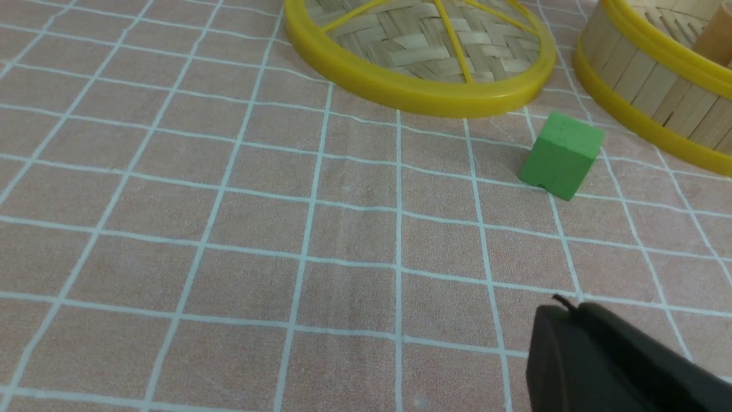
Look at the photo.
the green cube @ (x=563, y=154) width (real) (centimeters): 3.5
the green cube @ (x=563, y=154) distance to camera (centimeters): 30.7
